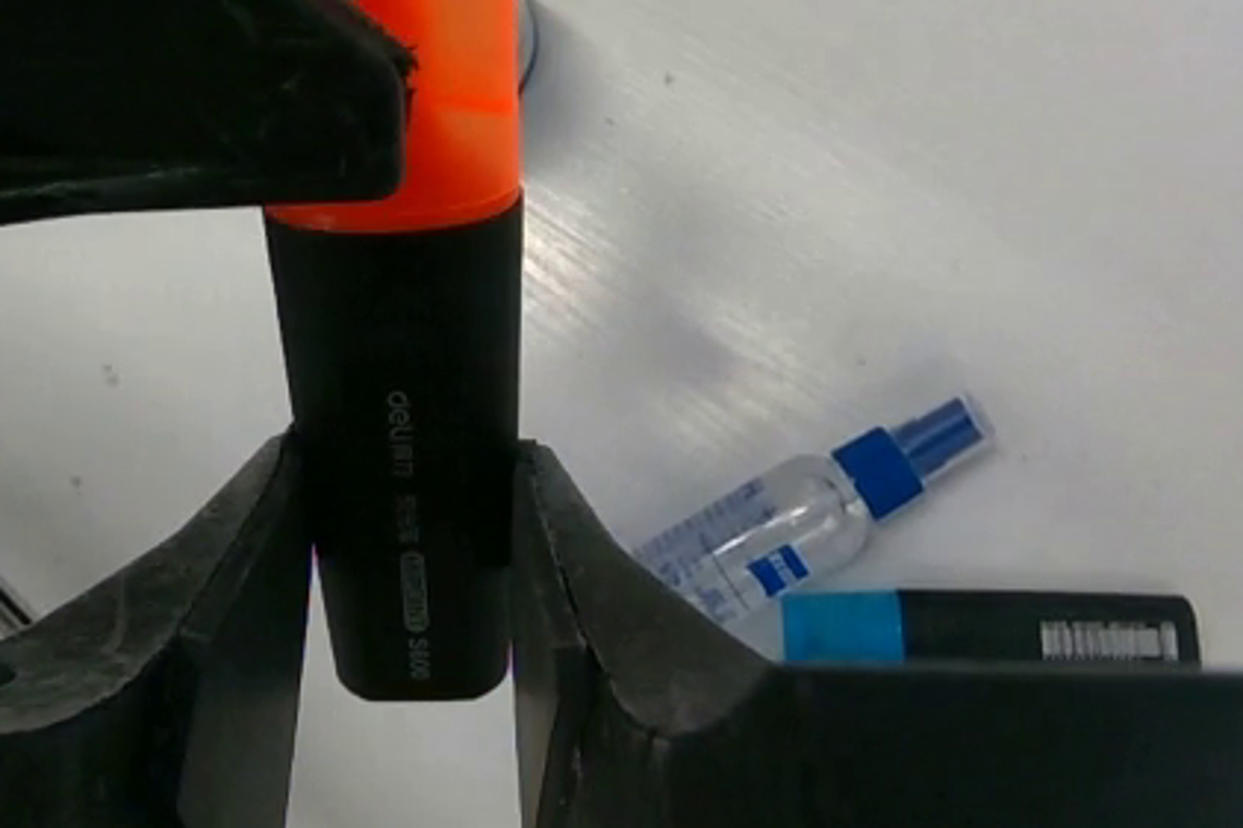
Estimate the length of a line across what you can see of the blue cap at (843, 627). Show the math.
True size ≈ 3.1 cm
Opposite edges: (785, 629), (903, 625)
Size in the image = √((903 − 785)² + (629 − 625)²) = 118 px
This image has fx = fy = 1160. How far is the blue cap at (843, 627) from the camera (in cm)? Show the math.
Distance from the camera = focal length × true size / size in the image = 1160 × 3.1 / 118 = 30.5 cm
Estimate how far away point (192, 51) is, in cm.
9.4
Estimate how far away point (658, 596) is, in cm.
9.3
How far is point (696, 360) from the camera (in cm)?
35.8
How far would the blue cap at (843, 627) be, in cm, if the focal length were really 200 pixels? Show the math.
Distance from the camera = focal length × true size / size in the image = 200 × 3.1 / 118 = 5.3 cm
